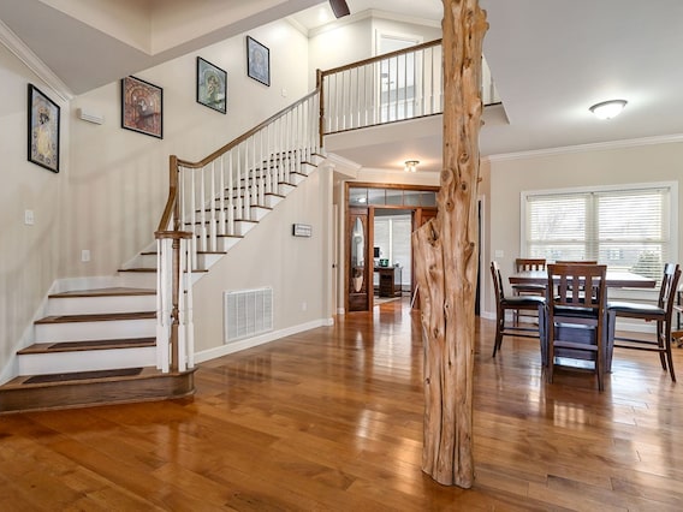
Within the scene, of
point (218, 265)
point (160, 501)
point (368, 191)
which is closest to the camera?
point (160, 501)

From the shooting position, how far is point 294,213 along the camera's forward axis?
5336 mm

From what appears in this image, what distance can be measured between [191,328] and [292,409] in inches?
43.8

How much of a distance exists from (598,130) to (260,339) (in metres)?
5.08

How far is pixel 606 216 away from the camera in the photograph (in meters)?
5.52

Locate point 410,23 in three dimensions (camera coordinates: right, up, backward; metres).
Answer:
(1.28, 4.30, -7.06)

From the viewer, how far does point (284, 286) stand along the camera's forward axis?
5217 mm

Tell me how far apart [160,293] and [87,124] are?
218 cm

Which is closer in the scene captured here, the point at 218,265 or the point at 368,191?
the point at 218,265

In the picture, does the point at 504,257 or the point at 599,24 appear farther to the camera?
the point at 504,257

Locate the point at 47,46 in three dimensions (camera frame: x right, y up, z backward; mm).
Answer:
(-2144, 1530, -2752)

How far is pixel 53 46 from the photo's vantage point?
275 cm

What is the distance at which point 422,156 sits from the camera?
6177 mm

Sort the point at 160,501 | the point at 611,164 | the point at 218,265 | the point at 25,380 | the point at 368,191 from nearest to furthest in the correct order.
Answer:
the point at 160,501
the point at 25,380
the point at 218,265
the point at 611,164
the point at 368,191

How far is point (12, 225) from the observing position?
9.27 feet

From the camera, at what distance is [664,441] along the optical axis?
2263 mm

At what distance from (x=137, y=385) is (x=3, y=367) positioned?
2.98 feet

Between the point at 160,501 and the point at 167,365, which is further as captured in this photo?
the point at 167,365

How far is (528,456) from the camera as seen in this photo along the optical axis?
2092mm

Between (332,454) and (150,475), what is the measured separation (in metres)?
0.92

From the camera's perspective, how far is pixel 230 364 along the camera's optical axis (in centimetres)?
382

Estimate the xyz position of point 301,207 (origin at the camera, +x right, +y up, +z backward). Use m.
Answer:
(-0.58, 0.70, -5.49)

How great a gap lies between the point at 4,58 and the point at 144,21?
1.00 meters
